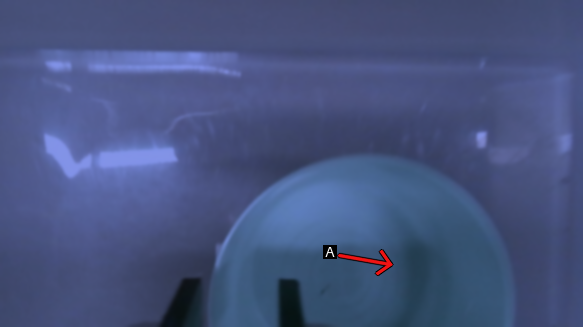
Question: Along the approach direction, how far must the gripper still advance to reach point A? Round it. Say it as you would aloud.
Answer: Six centimetres

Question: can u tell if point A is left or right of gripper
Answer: Right

